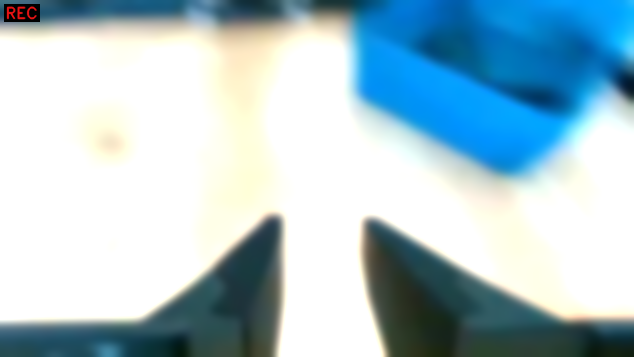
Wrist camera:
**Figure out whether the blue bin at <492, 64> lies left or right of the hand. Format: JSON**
{"estimate": "right"}

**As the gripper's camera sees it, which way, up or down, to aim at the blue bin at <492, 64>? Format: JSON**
{"estimate": "up"}

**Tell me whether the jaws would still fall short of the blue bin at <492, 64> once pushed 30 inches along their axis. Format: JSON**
{"estimate": false}

